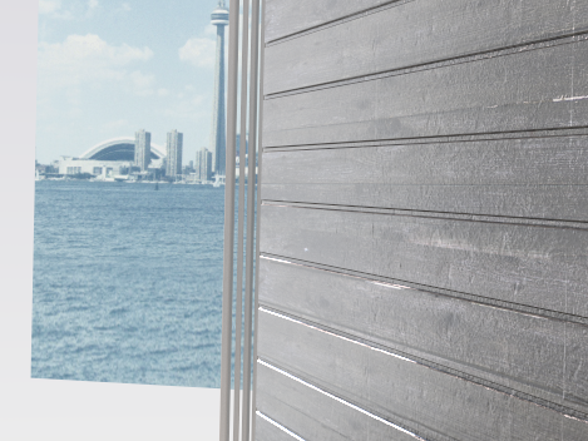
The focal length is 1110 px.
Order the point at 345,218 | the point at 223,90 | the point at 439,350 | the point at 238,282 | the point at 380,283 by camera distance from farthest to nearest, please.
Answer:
1. the point at 223,90
2. the point at 238,282
3. the point at 345,218
4. the point at 380,283
5. the point at 439,350

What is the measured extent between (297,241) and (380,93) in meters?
0.50

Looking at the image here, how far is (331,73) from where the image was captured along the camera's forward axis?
2284mm

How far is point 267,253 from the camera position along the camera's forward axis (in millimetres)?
2648

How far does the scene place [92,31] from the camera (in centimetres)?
3304

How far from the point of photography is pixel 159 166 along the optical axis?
32.8 meters

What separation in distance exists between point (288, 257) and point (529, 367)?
98 centimetres

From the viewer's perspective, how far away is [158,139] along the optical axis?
108ft

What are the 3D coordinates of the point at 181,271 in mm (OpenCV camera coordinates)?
(-3335, 1495, 32828)

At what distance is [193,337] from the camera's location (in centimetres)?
3284

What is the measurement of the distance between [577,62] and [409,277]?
1.90ft

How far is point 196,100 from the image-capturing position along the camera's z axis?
107ft

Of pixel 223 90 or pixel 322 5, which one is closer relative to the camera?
pixel 322 5

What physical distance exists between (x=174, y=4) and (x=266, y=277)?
30.9 m

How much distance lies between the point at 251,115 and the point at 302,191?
774 millimetres

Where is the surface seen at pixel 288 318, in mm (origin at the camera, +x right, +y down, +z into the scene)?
(-12, 221, 2504)

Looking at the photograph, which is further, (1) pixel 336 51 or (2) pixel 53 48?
(2) pixel 53 48

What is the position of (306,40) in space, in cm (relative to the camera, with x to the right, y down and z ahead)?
(3, -39, 242)

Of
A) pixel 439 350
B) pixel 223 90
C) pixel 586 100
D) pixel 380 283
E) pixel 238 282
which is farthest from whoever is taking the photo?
pixel 223 90

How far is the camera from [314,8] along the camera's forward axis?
7.80 ft

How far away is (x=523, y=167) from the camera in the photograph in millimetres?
1612

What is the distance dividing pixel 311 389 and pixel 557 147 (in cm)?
101

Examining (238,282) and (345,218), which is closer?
(345,218)
